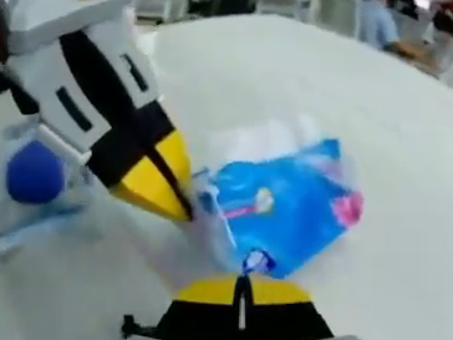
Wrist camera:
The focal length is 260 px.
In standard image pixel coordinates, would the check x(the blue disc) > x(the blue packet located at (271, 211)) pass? no
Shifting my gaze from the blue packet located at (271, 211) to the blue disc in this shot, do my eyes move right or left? left
